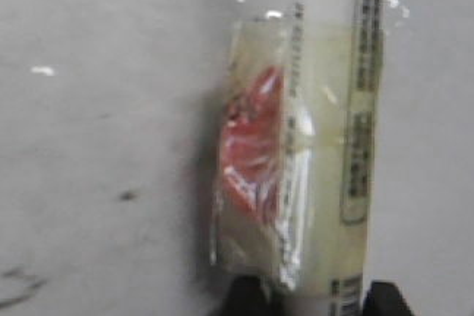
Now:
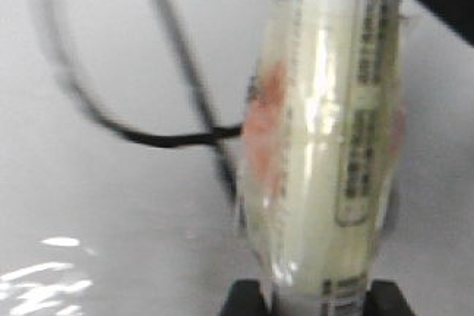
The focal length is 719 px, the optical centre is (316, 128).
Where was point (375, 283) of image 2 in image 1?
on the gripper
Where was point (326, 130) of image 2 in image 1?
moved
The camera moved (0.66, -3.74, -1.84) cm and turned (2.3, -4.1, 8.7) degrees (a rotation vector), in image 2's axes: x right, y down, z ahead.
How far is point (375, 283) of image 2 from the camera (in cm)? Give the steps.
Same point in image 1: it moves with the camera, so can't triangulate
Depth by eye ~ 11.4 cm
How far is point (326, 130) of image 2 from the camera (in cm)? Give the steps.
Same point in image 1: it moved, so can't triangulate
Depth by eye ~ 9.2 cm
